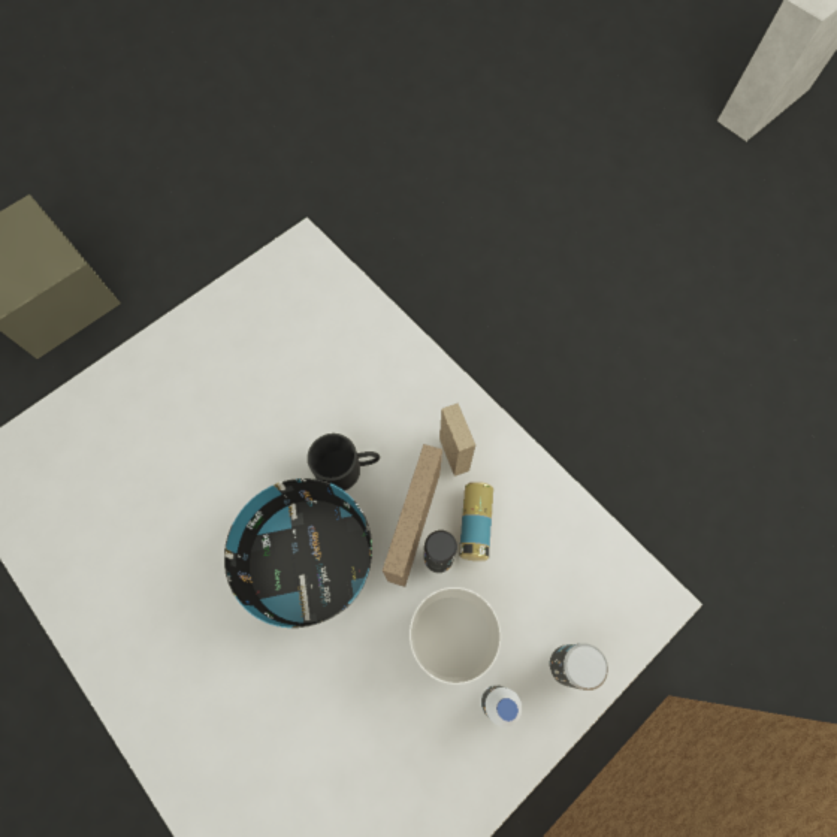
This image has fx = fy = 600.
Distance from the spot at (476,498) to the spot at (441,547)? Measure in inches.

6

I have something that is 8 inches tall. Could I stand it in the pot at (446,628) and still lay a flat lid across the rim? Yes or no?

no

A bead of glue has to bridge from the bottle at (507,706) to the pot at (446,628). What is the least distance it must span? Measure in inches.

1

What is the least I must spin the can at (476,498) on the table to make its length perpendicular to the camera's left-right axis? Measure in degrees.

7

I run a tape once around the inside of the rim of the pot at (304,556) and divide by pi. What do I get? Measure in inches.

9

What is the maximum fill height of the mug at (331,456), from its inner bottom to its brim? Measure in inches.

3

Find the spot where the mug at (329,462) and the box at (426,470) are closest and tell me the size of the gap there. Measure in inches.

3

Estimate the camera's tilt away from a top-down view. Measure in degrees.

21

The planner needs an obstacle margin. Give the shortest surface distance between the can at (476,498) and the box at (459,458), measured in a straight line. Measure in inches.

1

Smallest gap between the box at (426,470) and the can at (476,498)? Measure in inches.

2

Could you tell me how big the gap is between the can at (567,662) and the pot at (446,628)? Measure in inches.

4

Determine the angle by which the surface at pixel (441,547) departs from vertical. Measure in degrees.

90

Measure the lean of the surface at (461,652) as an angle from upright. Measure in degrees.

90

